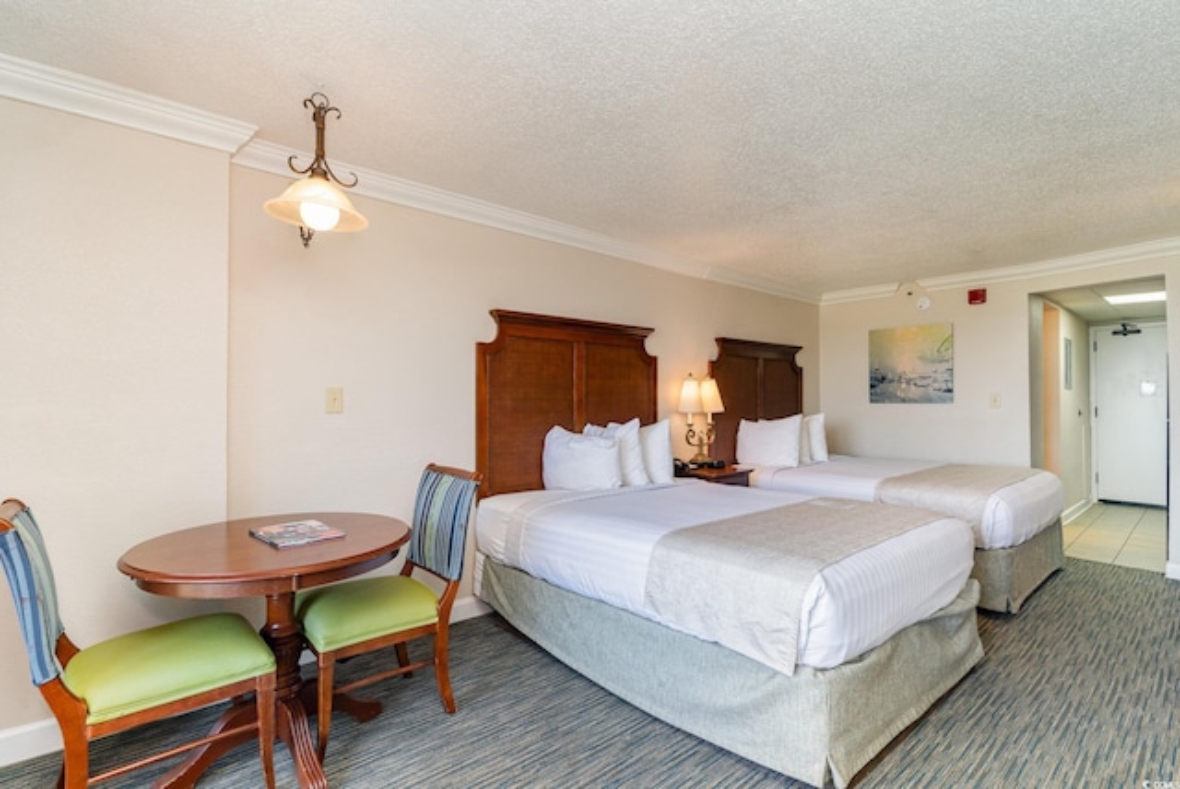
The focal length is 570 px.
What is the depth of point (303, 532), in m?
2.096
